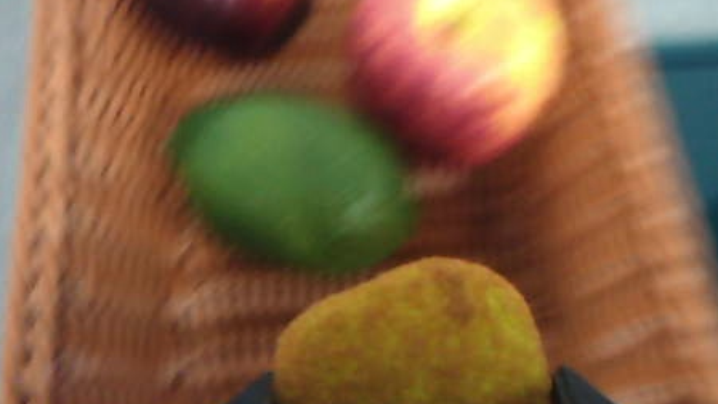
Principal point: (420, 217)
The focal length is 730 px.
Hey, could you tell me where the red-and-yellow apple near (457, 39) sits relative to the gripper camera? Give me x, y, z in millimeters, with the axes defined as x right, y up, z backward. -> [11, 54, -219]
